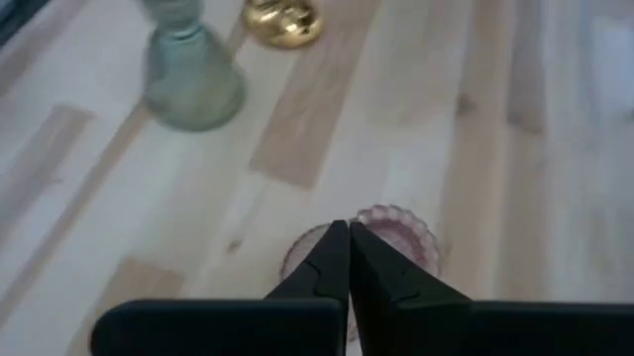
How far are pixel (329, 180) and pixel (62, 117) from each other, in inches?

6.9 inches

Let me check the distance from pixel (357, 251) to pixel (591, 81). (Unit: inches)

13.4 inches

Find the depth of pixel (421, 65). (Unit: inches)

10.6 inches

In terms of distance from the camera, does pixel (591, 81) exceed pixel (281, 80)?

yes

